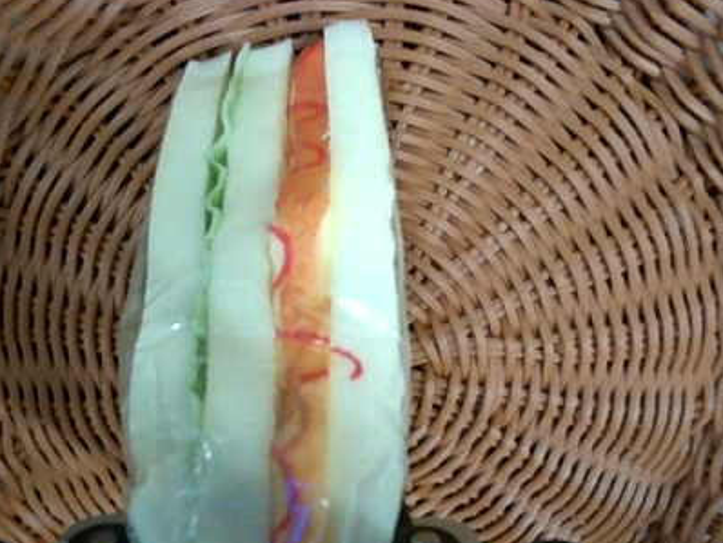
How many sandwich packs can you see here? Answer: Just one
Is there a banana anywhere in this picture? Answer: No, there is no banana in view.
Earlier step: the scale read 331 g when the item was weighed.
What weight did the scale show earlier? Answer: The scale showed 331 g.
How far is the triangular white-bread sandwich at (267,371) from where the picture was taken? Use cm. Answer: 11.6
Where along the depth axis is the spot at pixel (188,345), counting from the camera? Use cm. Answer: 12.1
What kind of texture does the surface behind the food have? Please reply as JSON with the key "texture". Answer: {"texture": "woven wicker"}
